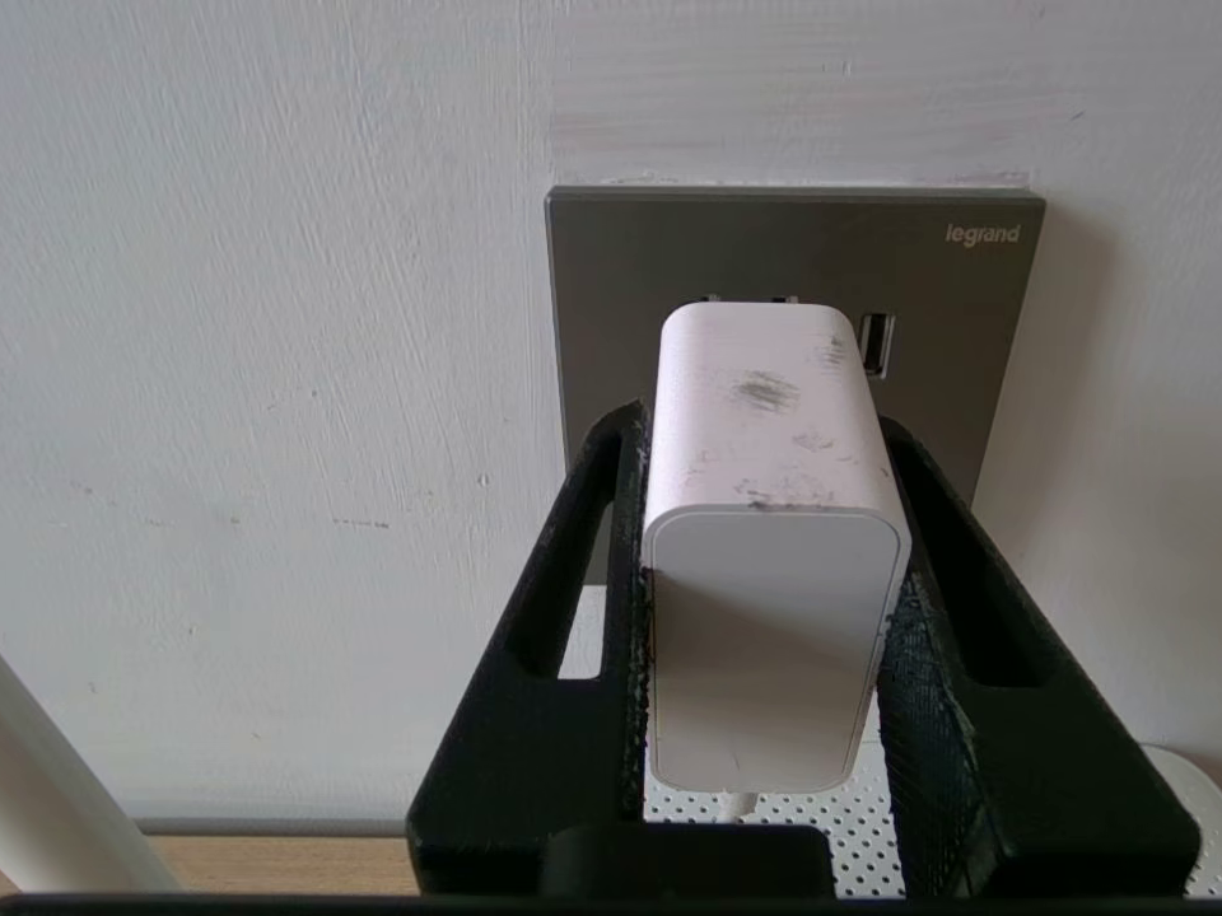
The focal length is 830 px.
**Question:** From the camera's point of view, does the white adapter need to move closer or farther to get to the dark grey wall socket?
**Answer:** farther

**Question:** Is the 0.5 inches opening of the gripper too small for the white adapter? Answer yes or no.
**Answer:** yes

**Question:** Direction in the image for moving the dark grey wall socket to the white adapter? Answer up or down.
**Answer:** down

